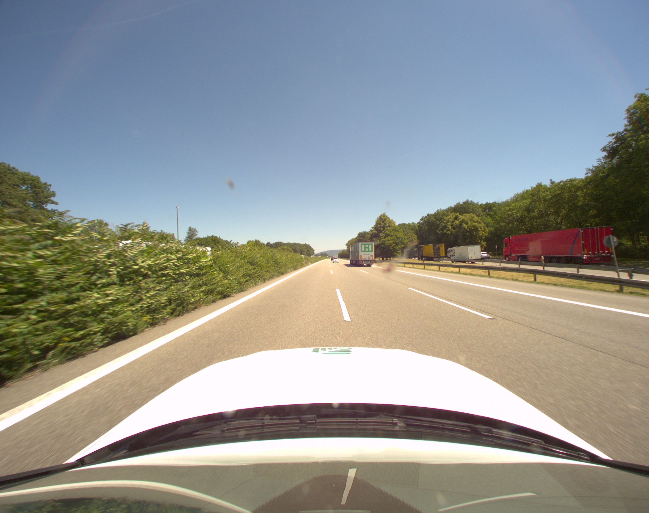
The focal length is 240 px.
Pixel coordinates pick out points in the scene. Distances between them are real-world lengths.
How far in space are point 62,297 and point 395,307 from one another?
23.4ft

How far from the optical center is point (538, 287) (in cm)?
1134

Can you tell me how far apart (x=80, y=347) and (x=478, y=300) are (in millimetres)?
10087

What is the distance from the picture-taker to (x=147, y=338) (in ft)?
15.6

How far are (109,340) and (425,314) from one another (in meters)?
6.79

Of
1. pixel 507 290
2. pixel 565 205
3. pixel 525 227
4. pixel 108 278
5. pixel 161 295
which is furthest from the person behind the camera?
pixel 525 227

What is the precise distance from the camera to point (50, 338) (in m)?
3.48

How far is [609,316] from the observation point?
588cm

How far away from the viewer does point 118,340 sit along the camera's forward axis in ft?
15.2

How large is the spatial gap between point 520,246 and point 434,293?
35.5 metres

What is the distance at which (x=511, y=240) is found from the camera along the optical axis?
38.8 m

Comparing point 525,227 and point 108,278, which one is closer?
point 108,278

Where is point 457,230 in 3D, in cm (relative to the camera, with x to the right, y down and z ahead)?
(3979, -752, 7530)

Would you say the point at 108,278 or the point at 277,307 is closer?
the point at 108,278

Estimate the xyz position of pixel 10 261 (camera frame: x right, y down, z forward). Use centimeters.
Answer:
(-433, 9, 330)

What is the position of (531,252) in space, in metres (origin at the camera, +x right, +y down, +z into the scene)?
(27.91, -0.30, 33.54)

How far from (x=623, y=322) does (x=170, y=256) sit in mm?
11448

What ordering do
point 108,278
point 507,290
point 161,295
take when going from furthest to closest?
point 507,290 > point 161,295 > point 108,278

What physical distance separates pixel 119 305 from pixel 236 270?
681 cm

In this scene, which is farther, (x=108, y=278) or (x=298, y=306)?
(x=298, y=306)

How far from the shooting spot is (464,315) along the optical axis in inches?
243

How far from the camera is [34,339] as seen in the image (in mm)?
3216

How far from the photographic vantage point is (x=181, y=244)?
8753mm
